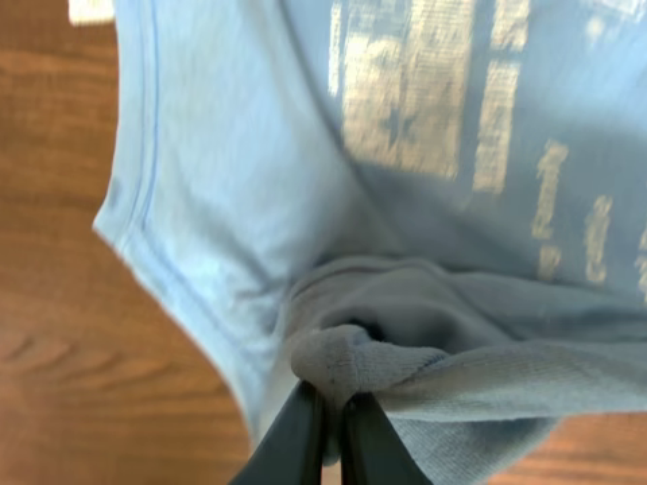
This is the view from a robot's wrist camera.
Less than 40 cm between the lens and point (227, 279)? yes
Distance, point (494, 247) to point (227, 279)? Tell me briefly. About 12.7 cm, straight-line.
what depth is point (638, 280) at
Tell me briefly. Somewhere near 17.7 cm.
